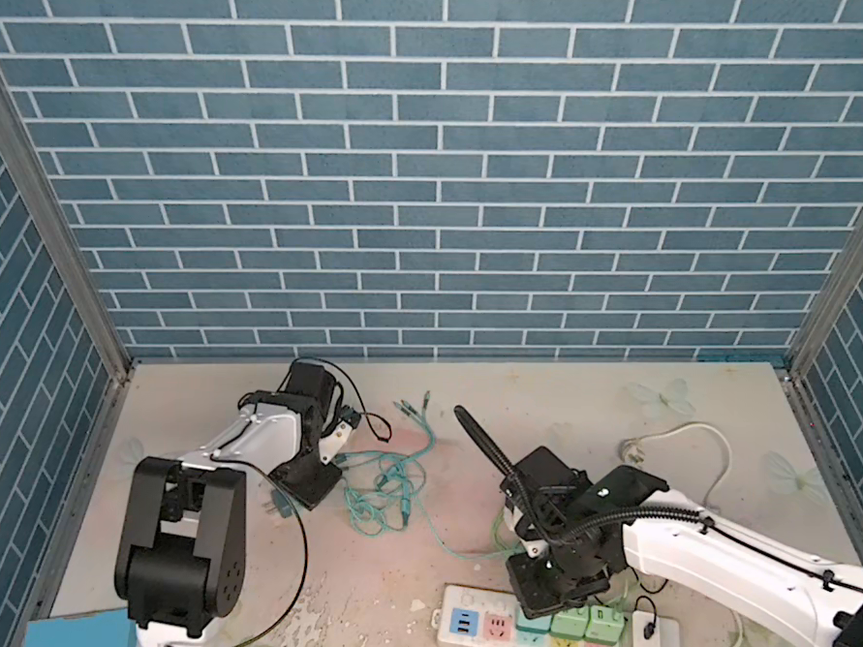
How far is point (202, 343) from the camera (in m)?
1.255
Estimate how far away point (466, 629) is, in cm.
89.9
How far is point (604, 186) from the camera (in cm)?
102.0
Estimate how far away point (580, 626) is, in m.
0.862
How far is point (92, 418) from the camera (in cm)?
121.2
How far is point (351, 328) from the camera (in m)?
1.226
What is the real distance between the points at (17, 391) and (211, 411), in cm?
28.7
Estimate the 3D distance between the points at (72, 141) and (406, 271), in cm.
49.7
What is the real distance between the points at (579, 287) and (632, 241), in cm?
11.2
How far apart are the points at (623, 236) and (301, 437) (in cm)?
59.6
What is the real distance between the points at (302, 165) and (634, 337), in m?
0.625
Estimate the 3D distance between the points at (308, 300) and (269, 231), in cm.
13.8
